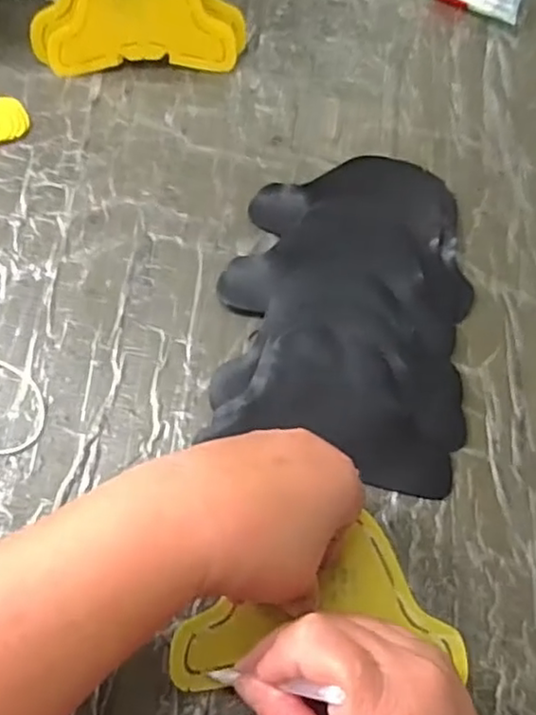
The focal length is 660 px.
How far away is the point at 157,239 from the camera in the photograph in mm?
415

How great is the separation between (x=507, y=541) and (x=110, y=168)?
13.02 inches

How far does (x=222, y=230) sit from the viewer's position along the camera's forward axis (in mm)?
420

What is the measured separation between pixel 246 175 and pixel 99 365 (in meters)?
0.16

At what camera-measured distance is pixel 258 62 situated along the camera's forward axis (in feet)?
1.57

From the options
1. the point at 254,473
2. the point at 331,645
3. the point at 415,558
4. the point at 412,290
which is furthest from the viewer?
the point at 412,290

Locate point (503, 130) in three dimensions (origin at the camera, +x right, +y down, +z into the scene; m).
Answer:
(0.166, -0.160, 0.464)

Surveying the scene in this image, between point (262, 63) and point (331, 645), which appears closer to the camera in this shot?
point (331, 645)

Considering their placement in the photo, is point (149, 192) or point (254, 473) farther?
point (149, 192)

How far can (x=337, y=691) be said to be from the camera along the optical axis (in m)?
0.23

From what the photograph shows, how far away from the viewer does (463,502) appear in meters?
0.36

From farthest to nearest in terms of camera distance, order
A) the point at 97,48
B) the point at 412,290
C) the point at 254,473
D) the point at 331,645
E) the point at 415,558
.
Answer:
the point at 97,48, the point at 412,290, the point at 415,558, the point at 254,473, the point at 331,645

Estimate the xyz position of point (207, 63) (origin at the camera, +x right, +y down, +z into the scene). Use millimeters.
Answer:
(-43, -210, 469)

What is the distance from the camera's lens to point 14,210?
16.42 inches

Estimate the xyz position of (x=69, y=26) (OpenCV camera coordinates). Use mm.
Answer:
(-134, -225, 444)

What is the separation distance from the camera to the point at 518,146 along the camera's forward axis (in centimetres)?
45.9

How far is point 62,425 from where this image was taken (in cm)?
36.5

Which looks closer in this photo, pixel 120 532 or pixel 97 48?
pixel 120 532

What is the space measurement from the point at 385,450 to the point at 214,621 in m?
0.13

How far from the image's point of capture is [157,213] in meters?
0.42

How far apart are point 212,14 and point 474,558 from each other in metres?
0.39

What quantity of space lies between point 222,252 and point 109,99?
0.473 ft

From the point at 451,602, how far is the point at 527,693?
2.09 inches
